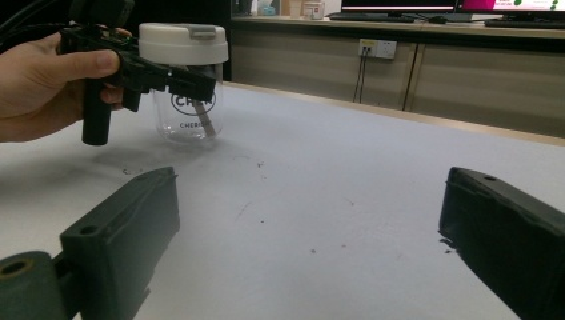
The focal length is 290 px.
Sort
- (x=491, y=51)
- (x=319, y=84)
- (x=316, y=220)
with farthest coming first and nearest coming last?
(x=319, y=84)
(x=491, y=51)
(x=316, y=220)

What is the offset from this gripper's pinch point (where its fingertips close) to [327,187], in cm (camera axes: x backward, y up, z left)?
(-15.0, -1.8, -3.2)

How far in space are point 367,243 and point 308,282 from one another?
5.4cm

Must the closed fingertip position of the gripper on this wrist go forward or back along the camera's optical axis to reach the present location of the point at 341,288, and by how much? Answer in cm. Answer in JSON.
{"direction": "forward", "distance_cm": 5.7}

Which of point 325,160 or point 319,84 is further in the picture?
point 319,84

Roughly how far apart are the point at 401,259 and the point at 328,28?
1.452m

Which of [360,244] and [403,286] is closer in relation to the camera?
[403,286]

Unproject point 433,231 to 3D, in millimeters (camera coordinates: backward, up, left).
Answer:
(-212, -53, -111)

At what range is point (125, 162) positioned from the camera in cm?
30.1

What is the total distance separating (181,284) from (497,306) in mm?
180

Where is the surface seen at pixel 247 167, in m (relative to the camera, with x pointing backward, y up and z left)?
(-0.294, -0.008, 0.035)

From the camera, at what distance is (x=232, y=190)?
0.259 meters

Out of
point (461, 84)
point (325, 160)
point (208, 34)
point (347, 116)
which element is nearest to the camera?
point (208, 34)

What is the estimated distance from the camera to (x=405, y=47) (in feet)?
4.397

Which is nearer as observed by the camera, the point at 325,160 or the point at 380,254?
the point at 380,254

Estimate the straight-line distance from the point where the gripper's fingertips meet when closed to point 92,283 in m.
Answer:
0.074

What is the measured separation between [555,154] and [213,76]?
0.386 metres

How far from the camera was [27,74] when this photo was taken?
21.8 cm

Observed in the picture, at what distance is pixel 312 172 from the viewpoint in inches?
11.25

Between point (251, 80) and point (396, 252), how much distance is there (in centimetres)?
167.3

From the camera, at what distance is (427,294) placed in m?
0.166

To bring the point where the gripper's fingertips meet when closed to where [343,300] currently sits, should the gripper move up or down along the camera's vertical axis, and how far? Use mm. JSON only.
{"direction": "down", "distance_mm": 73}

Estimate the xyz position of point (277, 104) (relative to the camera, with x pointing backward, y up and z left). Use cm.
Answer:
(-47.1, 8.9, 0.7)

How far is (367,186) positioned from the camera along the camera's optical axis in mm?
264

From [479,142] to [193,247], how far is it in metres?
0.348

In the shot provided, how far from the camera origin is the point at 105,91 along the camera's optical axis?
271 millimetres

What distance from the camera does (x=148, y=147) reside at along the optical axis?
0.332 m
